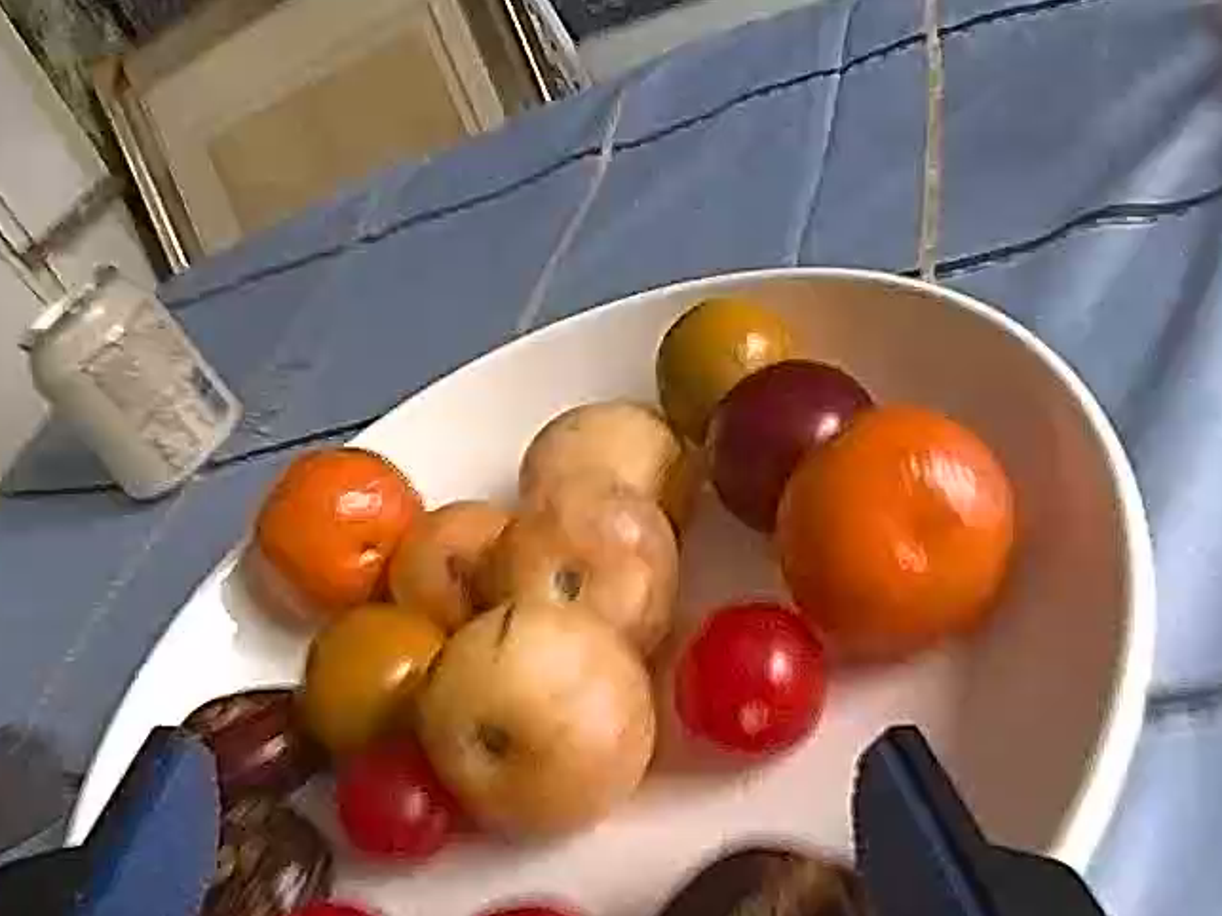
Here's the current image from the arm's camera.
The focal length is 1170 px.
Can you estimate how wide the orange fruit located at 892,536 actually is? 45 millimeters.
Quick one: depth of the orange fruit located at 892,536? 200 millimeters.
